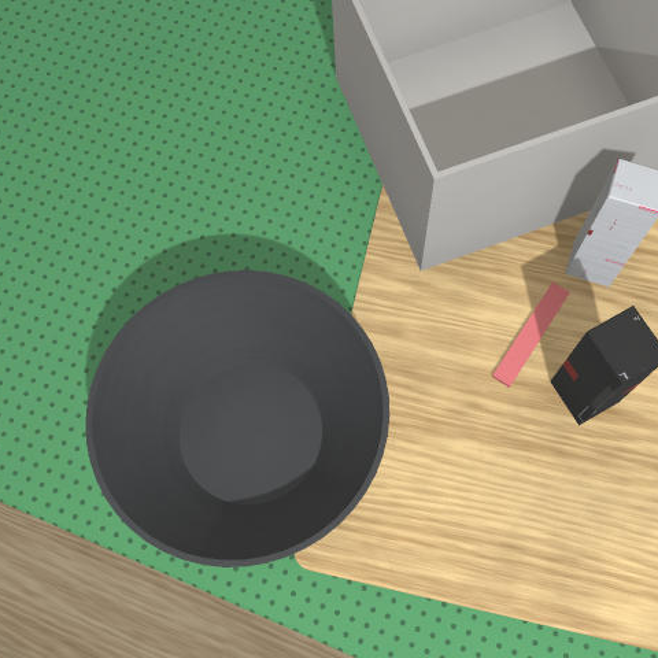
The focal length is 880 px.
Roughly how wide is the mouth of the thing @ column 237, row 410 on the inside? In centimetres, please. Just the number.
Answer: 16.1
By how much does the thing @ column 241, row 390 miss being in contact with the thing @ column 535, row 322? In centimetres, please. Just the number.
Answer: 9.2
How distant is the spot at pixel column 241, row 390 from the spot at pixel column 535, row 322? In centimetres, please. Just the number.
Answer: 19.2
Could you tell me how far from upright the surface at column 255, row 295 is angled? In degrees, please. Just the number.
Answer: 32
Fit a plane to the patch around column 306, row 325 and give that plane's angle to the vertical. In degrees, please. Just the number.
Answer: 33
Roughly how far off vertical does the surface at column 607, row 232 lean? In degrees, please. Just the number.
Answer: 0
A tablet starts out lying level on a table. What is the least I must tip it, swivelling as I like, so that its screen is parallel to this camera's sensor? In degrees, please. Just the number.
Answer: 19
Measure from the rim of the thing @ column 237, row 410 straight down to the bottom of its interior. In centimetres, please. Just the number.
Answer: 5.7
